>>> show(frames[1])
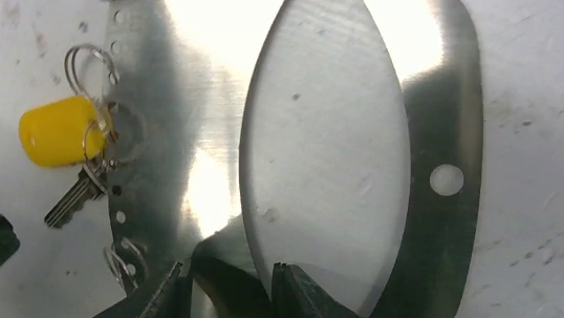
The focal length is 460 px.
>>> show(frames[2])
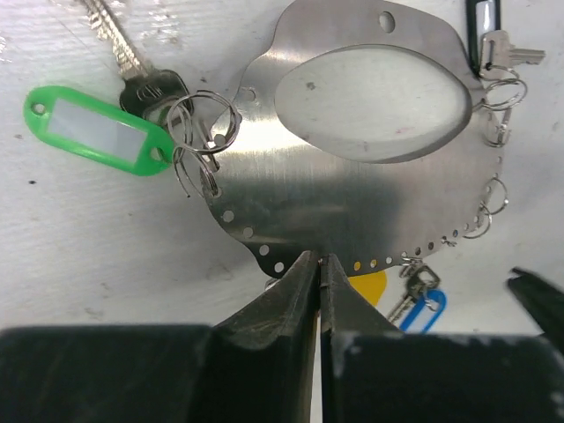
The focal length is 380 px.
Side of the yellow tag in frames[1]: left.
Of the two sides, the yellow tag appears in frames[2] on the right.
